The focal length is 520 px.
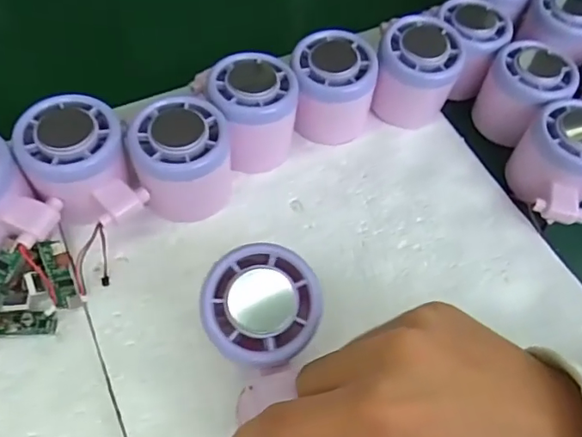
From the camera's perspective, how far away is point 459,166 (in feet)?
1.18

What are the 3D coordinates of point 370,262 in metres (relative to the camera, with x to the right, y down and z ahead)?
(0.049, 0.027, 0.316)

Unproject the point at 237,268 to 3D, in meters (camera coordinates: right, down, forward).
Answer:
(-0.025, 0.023, 0.242)

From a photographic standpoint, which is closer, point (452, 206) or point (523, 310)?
point (523, 310)

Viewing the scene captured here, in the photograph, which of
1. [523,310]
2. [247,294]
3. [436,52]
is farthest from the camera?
[436,52]

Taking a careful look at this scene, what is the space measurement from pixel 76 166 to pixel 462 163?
0.25 meters

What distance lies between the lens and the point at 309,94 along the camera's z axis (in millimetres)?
325

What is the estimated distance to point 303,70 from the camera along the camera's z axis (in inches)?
12.88

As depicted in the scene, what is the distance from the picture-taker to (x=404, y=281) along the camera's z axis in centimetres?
31.1

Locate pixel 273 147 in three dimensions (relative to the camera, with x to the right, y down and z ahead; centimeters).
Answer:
(-1.1, -4.6, 33.5)

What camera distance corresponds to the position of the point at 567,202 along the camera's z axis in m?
0.32

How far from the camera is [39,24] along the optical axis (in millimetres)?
841

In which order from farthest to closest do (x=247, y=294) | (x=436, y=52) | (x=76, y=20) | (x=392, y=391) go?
(x=76, y=20) → (x=436, y=52) → (x=247, y=294) → (x=392, y=391)

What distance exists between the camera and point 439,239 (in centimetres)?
32.7

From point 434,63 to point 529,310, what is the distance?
16.3 centimetres

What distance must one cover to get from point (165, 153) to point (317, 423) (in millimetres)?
163

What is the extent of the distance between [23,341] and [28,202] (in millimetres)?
74

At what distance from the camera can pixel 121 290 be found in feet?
0.97

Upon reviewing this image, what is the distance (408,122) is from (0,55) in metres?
0.72

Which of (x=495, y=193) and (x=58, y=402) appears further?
(x=495, y=193)

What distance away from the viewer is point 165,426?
0.854 feet

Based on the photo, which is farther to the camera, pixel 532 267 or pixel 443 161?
pixel 443 161

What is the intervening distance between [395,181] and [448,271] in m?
0.07
